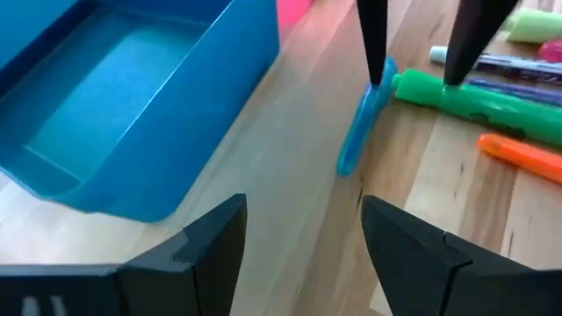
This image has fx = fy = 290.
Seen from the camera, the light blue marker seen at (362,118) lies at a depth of 17.1 cm.
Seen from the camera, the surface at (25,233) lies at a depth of 19.3 cm.
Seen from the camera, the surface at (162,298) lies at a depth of 4.4 cm.
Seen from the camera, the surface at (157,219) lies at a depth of 16.7 cm.
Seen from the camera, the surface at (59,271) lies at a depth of 3.4 cm.
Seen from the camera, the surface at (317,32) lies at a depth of 22.6 cm.
